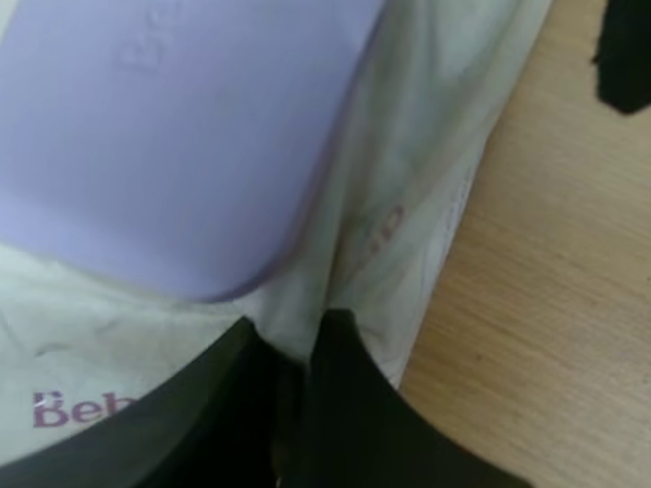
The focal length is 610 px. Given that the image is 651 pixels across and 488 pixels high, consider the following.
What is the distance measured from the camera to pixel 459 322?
5.89 inches

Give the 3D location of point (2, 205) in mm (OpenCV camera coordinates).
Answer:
(-56, -7, 109)

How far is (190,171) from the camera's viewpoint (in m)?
0.101

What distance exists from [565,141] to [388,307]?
0.066m

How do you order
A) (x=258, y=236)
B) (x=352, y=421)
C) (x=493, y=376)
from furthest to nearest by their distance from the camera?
1. (x=493, y=376)
2. (x=258, y=236)
3. (x=352, y=421)

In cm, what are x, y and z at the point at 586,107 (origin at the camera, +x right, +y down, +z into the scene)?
(7.1, -3.8, 16.1)

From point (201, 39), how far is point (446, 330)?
0.088 meters

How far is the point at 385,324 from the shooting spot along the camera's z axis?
0.491 feet

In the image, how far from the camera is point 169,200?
0.101 meters

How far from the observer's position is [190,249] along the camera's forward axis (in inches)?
3.90

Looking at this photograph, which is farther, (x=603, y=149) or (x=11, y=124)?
(x=603, y=149)

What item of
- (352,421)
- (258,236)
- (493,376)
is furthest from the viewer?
(493,376)

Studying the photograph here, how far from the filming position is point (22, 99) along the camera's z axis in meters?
0.112

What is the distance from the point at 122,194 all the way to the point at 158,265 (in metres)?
0.013

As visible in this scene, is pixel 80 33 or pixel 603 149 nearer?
pixel 80 33

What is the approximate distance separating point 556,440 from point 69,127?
4.80 inches

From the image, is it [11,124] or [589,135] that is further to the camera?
[589,135]

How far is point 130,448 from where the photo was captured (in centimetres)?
7.0

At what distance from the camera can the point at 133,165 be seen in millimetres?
103

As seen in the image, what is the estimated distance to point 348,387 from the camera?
0.302 ft

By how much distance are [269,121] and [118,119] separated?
26 millimetres

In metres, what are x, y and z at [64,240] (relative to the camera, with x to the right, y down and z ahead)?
(-0.043, -0.001, 0.105)
